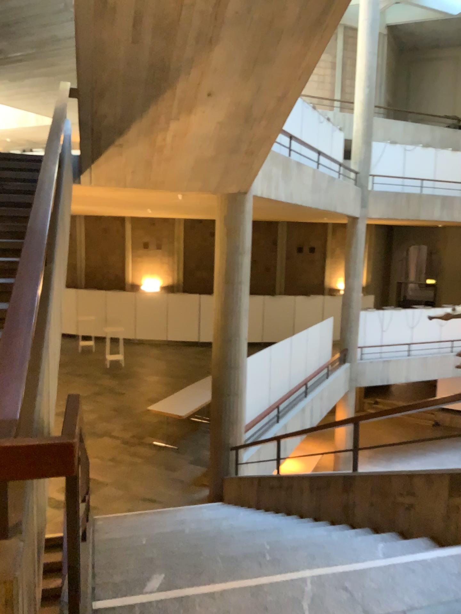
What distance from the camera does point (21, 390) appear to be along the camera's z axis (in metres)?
1.88

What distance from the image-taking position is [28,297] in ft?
7.67

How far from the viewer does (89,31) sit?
447 cm

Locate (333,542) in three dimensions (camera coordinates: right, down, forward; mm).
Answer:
(622, 1444, 3061)

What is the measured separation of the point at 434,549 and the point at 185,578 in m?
1.33

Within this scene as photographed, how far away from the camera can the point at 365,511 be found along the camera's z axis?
3.69 meters

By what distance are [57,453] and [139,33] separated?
13.5 feet

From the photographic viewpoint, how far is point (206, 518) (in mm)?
4484

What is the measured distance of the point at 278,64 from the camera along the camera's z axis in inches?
191

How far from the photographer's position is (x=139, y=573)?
2.71m

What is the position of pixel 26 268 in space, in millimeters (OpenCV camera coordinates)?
(-992, -155, 2504)

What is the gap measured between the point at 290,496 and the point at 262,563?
2.24 meters

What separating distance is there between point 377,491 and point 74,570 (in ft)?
7.89

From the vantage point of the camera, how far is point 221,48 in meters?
4.75

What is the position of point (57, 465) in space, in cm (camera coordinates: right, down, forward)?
(-55, 53, 164)

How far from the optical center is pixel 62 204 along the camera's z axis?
152 inches
